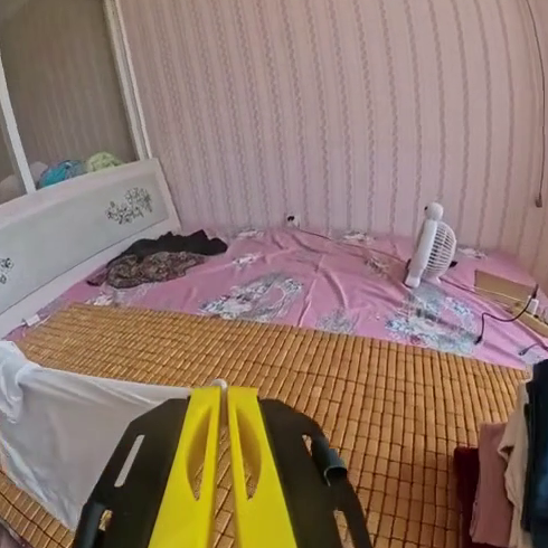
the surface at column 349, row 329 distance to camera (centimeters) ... 102.0
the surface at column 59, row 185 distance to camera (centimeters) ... 147.2
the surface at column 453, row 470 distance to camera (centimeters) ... 51.8
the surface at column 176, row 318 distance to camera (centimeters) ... 113.2
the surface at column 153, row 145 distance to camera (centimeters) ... 222.3
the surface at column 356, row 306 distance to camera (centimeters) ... 115.2
